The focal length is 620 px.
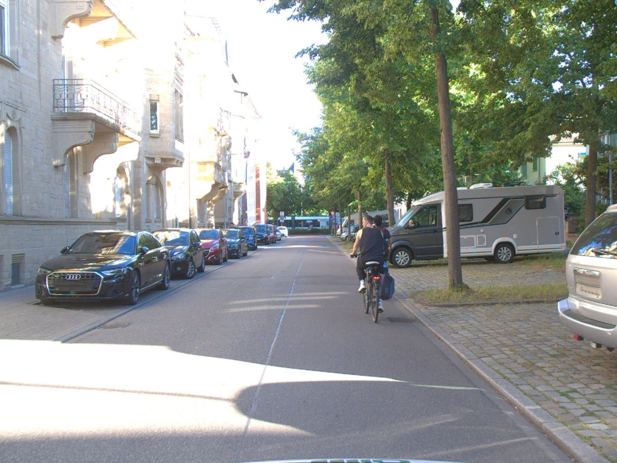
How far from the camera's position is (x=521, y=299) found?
468 inches

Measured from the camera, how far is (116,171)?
2258 cm

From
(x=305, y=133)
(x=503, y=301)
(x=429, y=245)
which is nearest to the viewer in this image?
(x=503, y=301)

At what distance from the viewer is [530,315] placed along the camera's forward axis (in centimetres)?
1023

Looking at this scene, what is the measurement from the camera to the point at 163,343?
8.57m

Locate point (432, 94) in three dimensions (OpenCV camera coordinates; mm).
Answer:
(4627, -4861, 23071)

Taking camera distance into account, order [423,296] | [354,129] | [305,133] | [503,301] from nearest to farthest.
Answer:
[503,301], [423,296], [354,129], [305,133]

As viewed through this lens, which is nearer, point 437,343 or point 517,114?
point 437,343

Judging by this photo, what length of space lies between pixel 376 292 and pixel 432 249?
12035mm

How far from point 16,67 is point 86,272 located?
6.52 meters

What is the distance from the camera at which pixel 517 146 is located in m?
18.6

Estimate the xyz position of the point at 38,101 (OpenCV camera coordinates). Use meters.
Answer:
(-7.28, -3.33, 17.00)

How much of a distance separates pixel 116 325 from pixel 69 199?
993 cm

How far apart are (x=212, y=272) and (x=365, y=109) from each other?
929 centimetres

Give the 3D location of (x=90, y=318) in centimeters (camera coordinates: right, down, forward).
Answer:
(-393, 149, 1137)

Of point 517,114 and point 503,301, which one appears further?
point 517,114

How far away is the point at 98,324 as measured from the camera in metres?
10.8

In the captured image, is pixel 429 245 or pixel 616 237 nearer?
pixel 616 237

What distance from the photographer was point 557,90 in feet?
57.1

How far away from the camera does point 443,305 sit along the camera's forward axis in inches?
469

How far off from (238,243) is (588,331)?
26.2 meters

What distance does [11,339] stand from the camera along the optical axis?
9.15m

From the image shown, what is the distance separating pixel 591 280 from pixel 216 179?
35.0 meters
